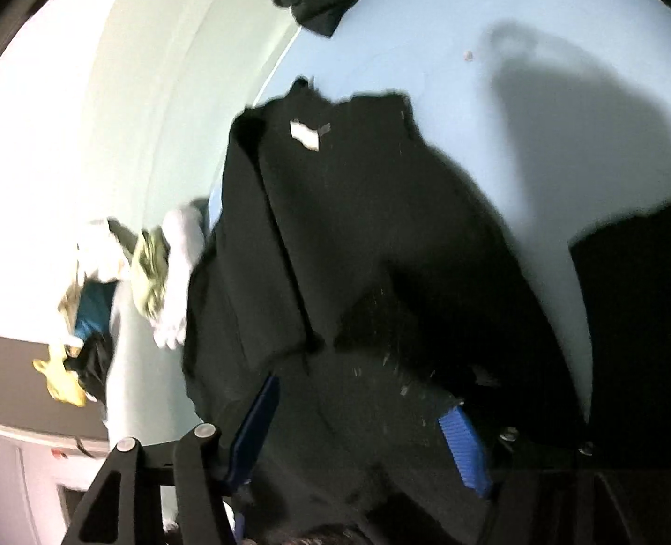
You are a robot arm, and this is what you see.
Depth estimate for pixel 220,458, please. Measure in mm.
59 mm
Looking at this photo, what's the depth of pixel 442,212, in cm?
11.8 cm
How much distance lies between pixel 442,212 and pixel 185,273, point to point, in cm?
43.6 cm
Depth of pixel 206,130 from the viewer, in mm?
443 mm
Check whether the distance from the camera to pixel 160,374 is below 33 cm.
no
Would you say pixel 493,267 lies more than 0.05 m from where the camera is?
yes
